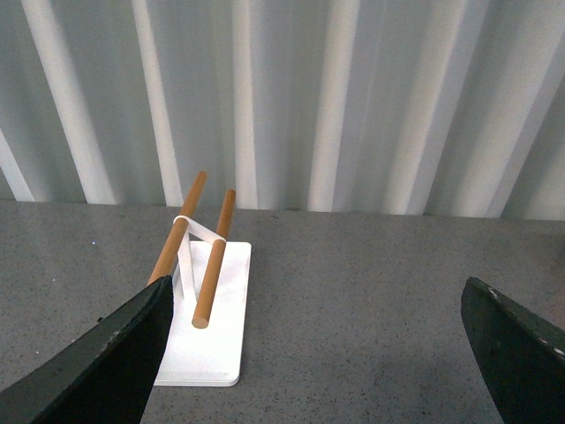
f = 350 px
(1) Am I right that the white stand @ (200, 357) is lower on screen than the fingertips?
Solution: Yes
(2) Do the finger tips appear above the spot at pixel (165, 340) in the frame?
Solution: Yes
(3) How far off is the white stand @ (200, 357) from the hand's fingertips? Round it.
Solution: About 34 centimeters
